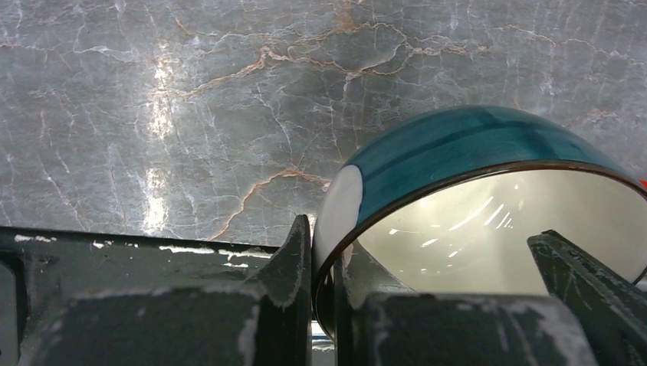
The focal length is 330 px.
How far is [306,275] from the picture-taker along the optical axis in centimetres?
8.6

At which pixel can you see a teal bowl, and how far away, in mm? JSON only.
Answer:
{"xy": [474, 145], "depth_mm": 87}

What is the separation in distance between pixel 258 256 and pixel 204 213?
4.2 centimetres

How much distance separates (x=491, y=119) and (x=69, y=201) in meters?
0.20

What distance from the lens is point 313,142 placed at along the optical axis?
0.634ft

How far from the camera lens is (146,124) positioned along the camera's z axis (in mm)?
172

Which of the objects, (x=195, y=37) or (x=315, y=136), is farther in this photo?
(x=315, y=136)

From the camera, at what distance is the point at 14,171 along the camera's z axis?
166 millimetres

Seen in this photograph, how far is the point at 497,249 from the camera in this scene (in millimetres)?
152

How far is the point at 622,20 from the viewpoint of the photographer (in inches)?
8.38

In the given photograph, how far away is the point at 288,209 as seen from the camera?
0.20 m

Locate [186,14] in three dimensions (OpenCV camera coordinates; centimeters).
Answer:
(-6.7, -8.3, 16.2)

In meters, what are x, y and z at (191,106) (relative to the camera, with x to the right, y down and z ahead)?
(-0.069, -0.040, 0.174)

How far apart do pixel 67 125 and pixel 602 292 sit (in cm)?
22.8

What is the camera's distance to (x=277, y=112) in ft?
0.60

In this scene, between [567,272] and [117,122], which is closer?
[567,272]

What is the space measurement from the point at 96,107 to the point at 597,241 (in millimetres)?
229

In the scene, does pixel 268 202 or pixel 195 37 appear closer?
pixel 195 37
